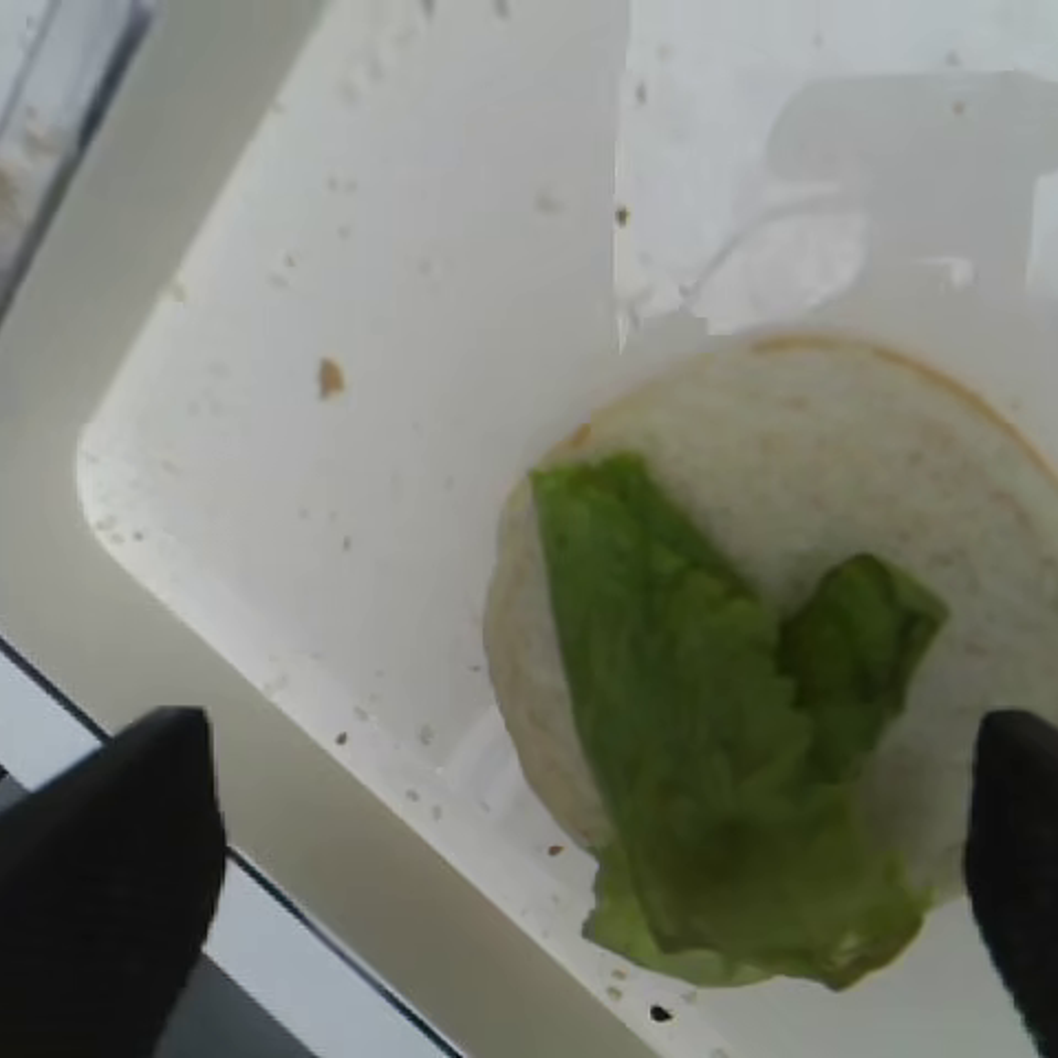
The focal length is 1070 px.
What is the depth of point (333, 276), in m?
0.177
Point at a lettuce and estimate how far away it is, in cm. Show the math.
Pixel: (702, 730)
Endpoints: (581, 739), (905, 698)
Apparent size = sqrt((905 - 581)^2 + (739 - 698)^2) = 327 px
Real size: about 4.4 cm
Depth = focal length * real size / apparent size = 1070 * 4.4 / 327 = 14.4 cm
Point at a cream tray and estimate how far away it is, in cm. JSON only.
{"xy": [327, 549], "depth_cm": 19.4}
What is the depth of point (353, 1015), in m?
0.235
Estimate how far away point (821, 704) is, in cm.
14.2
